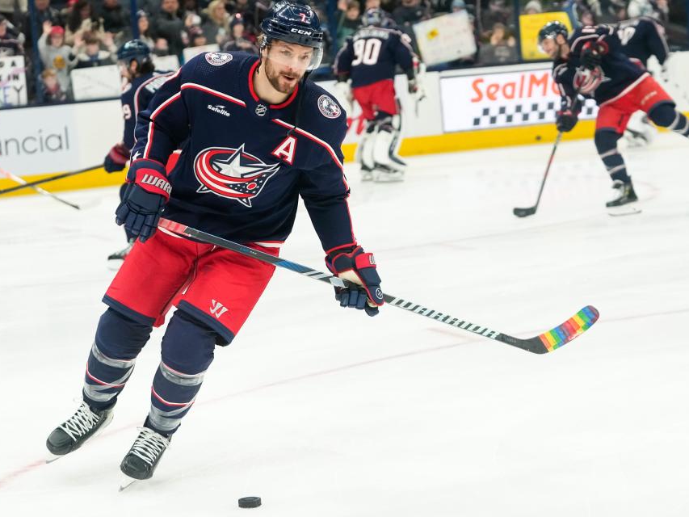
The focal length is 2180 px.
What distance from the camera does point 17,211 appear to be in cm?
1537

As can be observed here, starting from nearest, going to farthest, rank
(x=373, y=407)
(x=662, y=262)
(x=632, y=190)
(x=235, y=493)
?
(x=235, y=493) < (x=373, y=407) < (x=662, y=262) < (x=632, y=190)

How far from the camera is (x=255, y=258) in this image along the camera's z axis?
4.99 metres

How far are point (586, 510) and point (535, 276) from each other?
199 inches

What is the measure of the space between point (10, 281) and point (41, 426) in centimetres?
469

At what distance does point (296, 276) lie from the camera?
984 centimetres

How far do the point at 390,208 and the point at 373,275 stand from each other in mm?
9011

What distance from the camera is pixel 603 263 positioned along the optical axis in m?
9.72

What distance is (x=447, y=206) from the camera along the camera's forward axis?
13737mm

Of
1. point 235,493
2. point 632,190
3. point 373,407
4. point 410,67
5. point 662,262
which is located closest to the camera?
point 235,493

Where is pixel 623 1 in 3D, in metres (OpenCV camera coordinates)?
(2.64, -2.43, 20.63)

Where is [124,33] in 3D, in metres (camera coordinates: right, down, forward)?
(-1.80, -1.85, 17.90)

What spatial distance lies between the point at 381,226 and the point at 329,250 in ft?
24.9

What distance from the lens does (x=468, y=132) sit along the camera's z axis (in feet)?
64.0

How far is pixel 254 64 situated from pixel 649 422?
141 cm

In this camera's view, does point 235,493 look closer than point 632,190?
Yes

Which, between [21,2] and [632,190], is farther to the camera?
[21,2]

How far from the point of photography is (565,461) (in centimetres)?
497

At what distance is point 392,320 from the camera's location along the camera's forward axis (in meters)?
8.06

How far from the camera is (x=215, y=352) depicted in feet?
24.0

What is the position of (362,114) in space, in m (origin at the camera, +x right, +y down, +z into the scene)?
(0.15, -1.19, 18.08)

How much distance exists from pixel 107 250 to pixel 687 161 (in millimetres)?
5807
